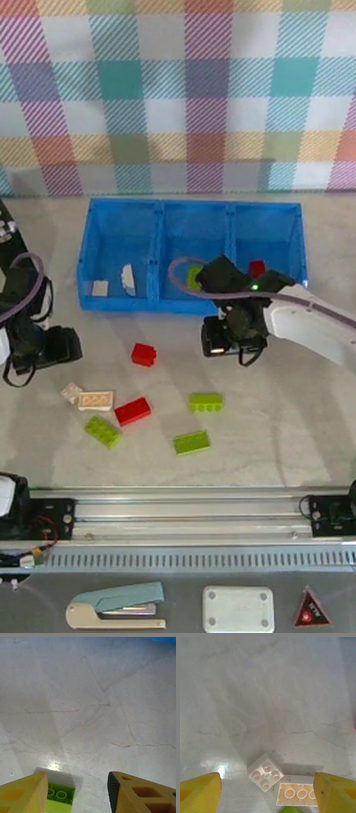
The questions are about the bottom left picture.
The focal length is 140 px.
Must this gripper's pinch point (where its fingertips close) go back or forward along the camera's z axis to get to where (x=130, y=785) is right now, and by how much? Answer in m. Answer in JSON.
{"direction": "back", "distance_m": 0.020}

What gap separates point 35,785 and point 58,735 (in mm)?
109

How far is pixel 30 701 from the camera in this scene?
169 millimetres

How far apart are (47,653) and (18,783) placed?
14.0cm

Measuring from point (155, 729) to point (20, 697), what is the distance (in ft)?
0.54

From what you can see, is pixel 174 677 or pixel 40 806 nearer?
pixel 40 806

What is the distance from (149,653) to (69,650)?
0.08m

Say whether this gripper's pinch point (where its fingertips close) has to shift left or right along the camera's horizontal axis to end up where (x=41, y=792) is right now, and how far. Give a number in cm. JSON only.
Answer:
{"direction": "left", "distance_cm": 1.9}

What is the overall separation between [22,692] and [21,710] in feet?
0.07

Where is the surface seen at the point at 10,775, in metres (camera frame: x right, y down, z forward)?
(-0.110, 0.072, 0.193)

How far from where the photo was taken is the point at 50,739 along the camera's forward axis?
0.18m

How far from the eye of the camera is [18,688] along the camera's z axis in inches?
6.55

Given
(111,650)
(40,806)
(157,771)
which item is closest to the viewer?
(40,806)

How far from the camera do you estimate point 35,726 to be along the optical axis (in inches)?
6.90

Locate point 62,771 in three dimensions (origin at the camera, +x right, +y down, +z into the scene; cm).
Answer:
(-3.4, 6.0, 18.6)

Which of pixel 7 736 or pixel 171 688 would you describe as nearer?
pixel 171 688

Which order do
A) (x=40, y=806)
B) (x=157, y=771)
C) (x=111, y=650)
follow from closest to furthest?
1. (x=40, y=806)
2. (x=111, y=650)
3. (x=157, y=771)

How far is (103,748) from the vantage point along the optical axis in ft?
0.58

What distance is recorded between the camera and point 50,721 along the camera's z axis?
0.568ft

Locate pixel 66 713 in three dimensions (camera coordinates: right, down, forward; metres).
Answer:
(-0.026, -0.013, 0.170)

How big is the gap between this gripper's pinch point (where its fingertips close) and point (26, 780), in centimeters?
3.2

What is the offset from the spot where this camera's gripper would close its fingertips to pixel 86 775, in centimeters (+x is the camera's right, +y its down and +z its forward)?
(0.4, 3.0, 9.3)

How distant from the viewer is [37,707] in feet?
0.56

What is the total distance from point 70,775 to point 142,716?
115mm

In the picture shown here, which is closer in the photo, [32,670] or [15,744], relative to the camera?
[32,670]

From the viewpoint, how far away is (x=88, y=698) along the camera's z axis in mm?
165

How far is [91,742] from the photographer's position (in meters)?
0.18
